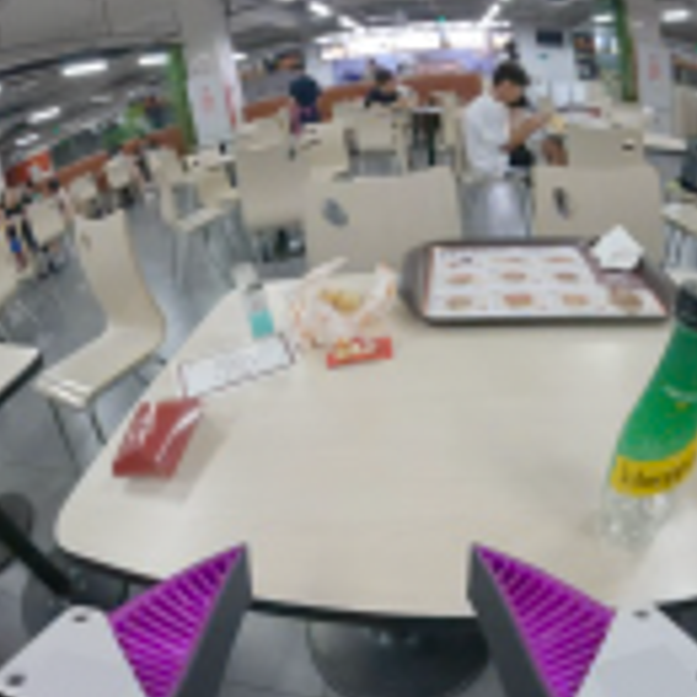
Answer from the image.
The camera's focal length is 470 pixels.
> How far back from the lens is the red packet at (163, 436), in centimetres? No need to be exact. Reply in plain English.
The depth is 43 cm.
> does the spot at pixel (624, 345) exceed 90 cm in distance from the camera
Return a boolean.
false
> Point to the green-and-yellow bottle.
(672, 399)
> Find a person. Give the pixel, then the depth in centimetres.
(501, 136), 227 cm
